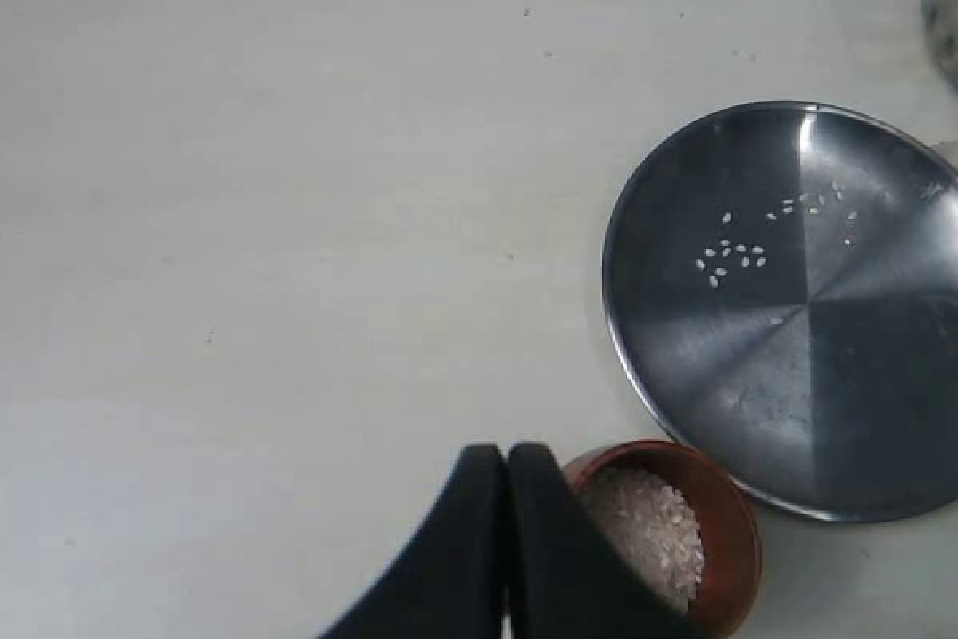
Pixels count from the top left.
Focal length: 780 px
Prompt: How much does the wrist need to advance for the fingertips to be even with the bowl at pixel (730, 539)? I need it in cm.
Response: 13.1

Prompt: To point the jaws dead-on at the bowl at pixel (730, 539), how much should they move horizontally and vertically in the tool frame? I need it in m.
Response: 0.082 to the right; 0.108 down

